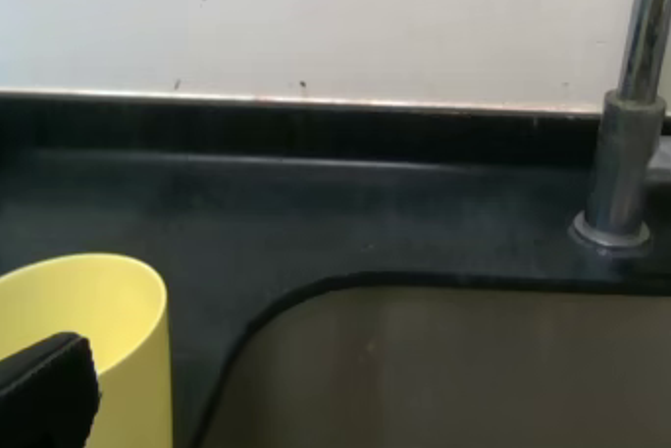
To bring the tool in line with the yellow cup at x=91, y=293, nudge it left.
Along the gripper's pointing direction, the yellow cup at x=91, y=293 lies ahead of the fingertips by 0.14 metres.
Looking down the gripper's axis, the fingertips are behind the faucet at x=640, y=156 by 0.28 metres.
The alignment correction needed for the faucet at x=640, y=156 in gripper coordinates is 0.14 metres to the right and 0.11 metres down.
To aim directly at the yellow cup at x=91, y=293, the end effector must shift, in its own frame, down.
